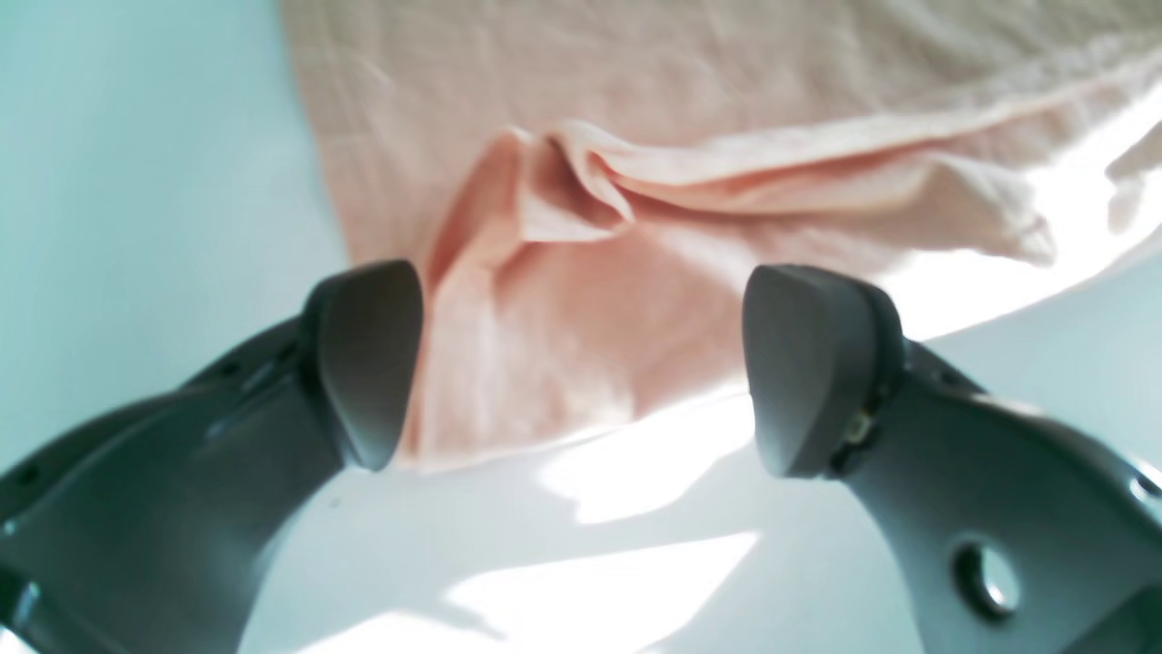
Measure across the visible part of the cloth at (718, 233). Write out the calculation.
Physical size: about 30.5 cm
Edges: (345, 233), (1123, 233)
Apparent size = 1123 - 345 = 778 px
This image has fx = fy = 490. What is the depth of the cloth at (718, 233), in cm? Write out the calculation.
Depth = focal length * physical size / apparent size = 490 * 30.5 / 778 = 19.2 cm
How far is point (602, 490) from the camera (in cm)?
17.1
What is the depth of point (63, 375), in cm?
20.3
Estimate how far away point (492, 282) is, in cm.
18.6
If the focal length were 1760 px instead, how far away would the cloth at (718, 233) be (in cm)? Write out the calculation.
Depth = focal length * physical size / apparent size = 1760 * 30.5 / 778 = 69.0 cm
